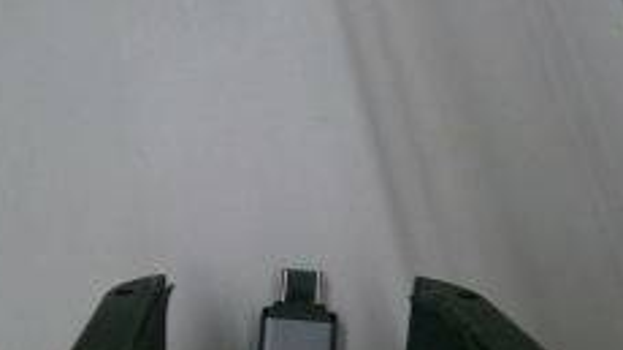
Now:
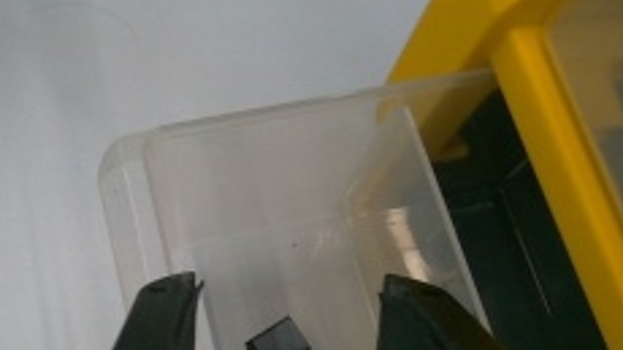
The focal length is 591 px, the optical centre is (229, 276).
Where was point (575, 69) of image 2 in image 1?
out of view
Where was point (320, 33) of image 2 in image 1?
out of view
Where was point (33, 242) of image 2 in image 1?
out of view
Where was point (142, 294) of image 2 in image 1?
on the gripper
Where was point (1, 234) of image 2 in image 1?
out of view
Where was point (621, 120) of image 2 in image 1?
out of view
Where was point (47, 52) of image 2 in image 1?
out of view
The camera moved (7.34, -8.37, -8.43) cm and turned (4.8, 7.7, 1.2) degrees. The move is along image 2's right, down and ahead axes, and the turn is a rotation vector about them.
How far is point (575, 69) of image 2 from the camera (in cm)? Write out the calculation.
Same point in image 1: out of view, so can't triangulate
Depth ≈ 12.8 cm
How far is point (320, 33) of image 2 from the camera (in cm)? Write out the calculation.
Same point in image 1: out of view, so can't triangulate
Depth ≈ 28.0 cm
